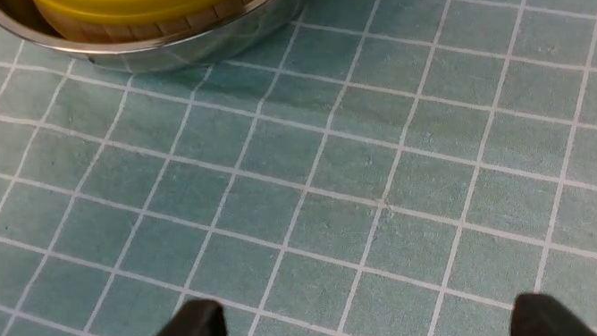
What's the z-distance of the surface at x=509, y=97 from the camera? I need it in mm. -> 487 millimetres.
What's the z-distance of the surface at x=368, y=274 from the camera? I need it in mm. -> 459 millimetres.
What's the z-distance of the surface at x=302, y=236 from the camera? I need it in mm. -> 480 millimetres.
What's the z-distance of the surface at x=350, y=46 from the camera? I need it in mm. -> 534 millimetres.
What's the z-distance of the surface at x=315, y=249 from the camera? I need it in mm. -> 474 millimetres.
